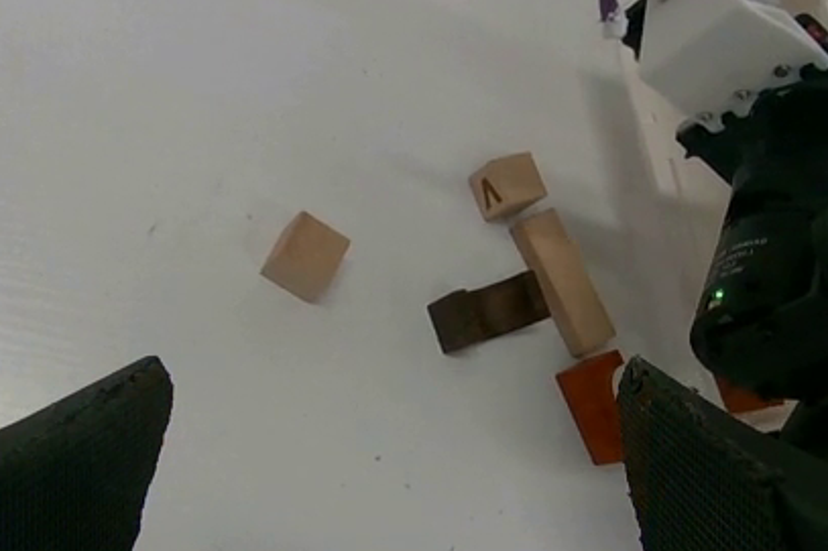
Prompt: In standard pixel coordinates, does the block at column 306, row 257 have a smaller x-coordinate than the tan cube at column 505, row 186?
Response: yes

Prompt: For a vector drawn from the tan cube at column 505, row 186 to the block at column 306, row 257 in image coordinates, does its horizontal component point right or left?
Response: left

